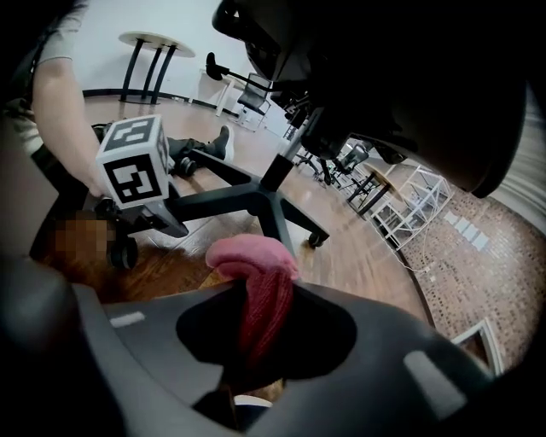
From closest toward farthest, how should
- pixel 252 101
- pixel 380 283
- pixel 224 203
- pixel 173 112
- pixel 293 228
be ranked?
pixel 224 203, pixel 293 228, pixel 380 283, pixel 173 112, pixel 252 101

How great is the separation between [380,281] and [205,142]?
65.18 inches

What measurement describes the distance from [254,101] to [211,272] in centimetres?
268.9

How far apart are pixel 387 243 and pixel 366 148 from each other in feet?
6.838

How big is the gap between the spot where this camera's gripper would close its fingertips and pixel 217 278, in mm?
218

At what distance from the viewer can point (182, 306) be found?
44mm

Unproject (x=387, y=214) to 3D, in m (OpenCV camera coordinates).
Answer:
(3.324, -0.028, 2.898)

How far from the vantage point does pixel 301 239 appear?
0.560 metres

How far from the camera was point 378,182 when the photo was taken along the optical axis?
2.174 m

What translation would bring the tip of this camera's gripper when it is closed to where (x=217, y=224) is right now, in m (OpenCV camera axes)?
(-0.154, -0.027, 0.273)

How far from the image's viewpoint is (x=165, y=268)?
21.7 cm

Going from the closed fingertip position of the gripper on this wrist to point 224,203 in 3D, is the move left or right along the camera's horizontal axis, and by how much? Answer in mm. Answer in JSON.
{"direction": "left", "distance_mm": 87}

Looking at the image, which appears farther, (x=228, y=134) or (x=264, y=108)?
(x=264, y=108)

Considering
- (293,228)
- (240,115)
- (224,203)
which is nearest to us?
(224,203)

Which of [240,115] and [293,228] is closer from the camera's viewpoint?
[293,228]

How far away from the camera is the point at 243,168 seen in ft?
2.529

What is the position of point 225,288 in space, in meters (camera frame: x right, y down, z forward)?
(-0.028, 0.047, 0.074)

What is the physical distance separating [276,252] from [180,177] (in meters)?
0.500

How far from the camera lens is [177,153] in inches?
15.33

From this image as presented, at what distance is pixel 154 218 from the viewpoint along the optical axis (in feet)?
0.489

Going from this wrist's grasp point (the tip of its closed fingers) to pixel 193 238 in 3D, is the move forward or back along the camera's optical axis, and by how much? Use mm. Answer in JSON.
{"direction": "forward", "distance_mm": 197}

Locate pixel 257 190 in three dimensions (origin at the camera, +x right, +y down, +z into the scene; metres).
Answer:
(-0.030, -0.059, 0.300)

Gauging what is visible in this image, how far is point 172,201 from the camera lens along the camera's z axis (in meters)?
0.216

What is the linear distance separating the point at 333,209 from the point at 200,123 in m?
1.713

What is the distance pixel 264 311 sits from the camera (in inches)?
3.14

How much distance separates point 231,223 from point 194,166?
0.270 m

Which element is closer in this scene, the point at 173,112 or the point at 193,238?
the point at 193,238
